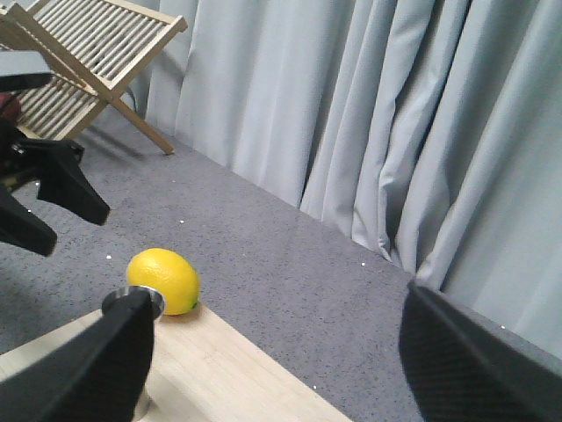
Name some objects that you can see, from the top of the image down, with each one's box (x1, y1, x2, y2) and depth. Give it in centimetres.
- wooden slatted chair: [0, 0, 187, 154]; 86.5 cm
- gray curtain: [148, 0, 562, 357]; 62.6 cm
- yellow lemon: [126, 248, 199, 315]; 45.9 cm

